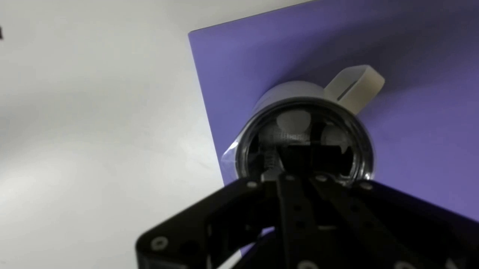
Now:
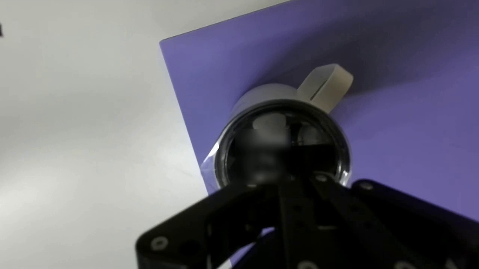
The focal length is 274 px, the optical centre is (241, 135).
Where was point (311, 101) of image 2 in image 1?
[338, 101]
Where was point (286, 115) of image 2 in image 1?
[311, 113]
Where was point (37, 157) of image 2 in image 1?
[62, 141]
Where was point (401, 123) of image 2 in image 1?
[427, 129]
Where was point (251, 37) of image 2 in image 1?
[279, 33]
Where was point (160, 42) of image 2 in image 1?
[188, 34]
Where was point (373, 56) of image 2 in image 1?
[403, 58]
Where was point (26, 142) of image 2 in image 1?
[52, 126]
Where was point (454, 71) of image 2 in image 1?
out of view
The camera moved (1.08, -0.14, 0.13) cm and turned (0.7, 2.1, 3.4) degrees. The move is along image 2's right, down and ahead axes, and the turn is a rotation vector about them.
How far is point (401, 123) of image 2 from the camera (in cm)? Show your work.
Match in image 1: (427, 129)
Lens distortion: small
With the camera's turn undone = (427, 129) rotated by (-0.7, -2.1, -3.4) degrees = (412, 122)
Disparity in x = 412 - 401 = 11 px
Pixels from centre = 412 - 241 = 171 px
Depth = (focal length × move right - pixels from centre × move ahead) / disparity = (274 × 1.08 - 171 × 0.13) / 11 = (295.92 - 22.23) / 11 = 273.69 / 11 = 24.9 cm
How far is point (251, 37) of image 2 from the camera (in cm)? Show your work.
Match in image 1: (279, 33)
Lens distortion: small
With the camera's turn undone = (279, 33) rotated by (-0.7, -2.1, -3.4) degrees = (263, 35)
Disparity in x = 263 - 251 = 12 px
Pixels from centre = 263 - 241 = 22 px
Depth = (focal length × move right - pixels from centre × move ahead) / disparity = (274 × 1.08 - 22 × 0.13) / 12 = (295.92 - 2.86) / 12 = 293.06 / 12 = 24.4 cm
